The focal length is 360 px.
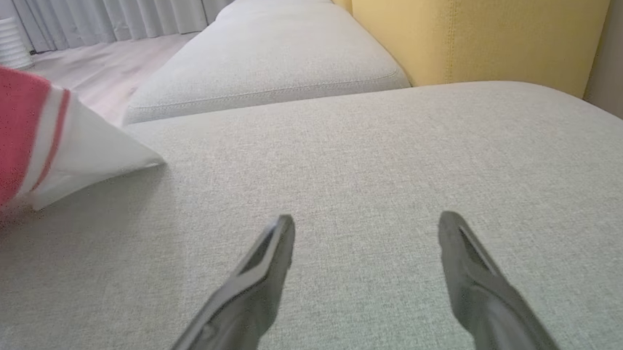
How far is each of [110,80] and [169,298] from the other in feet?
8.266

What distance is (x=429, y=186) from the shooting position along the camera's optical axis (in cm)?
26.8

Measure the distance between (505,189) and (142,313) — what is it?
0.255 meters

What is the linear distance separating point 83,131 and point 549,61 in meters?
0.688

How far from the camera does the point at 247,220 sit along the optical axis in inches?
10.25

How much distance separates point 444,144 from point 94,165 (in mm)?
291

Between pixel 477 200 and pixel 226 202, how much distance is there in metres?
0.188

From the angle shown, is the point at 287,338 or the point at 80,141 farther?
the point at 80,141

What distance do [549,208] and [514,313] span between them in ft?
0.691

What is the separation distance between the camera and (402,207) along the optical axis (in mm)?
251

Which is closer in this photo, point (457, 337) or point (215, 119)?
point (457, 337)

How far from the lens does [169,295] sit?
217 mm

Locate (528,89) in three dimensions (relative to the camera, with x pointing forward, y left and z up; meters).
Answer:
(0.446, -0.288, 0.115)

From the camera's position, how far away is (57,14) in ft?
11.834

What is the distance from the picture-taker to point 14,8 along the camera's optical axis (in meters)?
3.522

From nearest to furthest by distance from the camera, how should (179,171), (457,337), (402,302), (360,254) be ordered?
(457,337) < (402,302) < (360,254) < (179,171)

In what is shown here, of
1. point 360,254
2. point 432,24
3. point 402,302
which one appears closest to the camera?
point 402,302

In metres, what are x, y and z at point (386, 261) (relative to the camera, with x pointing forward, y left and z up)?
(0.214, -0.046, -0.053)

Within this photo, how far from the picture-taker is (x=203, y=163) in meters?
0.336

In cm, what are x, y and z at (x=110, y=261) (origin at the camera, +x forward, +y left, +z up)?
(24.6, 12.9, -5.6)

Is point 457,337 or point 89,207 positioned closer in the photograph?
point 457,337

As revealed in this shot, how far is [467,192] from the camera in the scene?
257 millimetres

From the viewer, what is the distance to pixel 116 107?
1871 millimetres
